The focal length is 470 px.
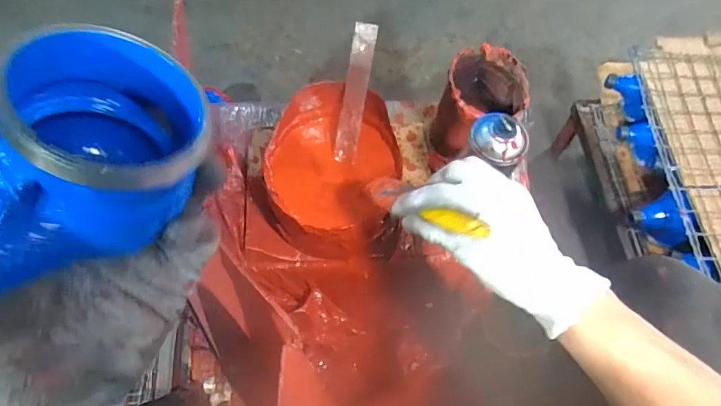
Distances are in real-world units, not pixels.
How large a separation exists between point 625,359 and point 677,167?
503mm

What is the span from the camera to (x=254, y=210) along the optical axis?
2.004 ft

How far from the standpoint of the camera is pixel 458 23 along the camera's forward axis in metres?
1.112

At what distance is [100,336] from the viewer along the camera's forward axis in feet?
0.742

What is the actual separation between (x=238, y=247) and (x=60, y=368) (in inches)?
14.60

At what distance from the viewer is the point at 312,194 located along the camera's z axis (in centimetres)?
53.6

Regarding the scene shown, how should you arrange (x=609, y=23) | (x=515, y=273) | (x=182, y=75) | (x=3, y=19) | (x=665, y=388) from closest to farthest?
(x=182, y=75) → (x=665, y=388) → (x=515, y=273) → (x=3, y=19) → (x=609, y=23)

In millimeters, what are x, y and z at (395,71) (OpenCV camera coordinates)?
(74, -278, 1007)

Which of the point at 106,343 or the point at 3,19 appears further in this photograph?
the point at 3,19

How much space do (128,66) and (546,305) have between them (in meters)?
0.306

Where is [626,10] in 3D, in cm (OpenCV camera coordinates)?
(65.7, -47.6, 117.2)

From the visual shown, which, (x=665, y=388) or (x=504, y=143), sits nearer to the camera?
(x=665, y=388)

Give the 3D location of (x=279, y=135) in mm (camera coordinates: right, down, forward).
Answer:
(-94, -78, 551)

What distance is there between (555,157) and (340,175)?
23.60 inches

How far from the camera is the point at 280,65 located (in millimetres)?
1031

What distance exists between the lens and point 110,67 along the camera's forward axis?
0.208 metres

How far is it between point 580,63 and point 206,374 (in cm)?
99.3

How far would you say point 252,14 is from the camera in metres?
1.059

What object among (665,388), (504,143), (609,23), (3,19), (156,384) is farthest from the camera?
(609,23)

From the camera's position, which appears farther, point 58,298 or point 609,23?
point 609,23

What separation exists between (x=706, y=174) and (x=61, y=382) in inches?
31.83

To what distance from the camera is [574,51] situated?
1089 mm

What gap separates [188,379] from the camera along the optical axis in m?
0.727
